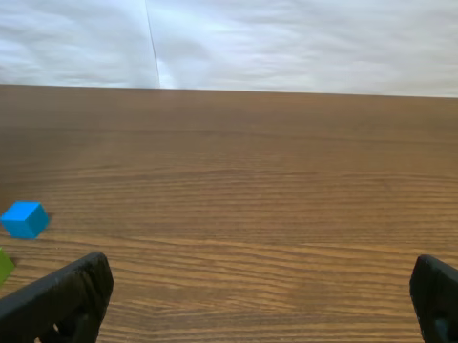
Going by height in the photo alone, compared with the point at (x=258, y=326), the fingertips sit higher.
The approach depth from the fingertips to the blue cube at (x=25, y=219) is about 16.7 centimetres.
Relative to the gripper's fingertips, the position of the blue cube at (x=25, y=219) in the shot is higher.
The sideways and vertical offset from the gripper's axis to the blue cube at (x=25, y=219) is 23.2 centimetres to the left and 10.8 centimetres down.
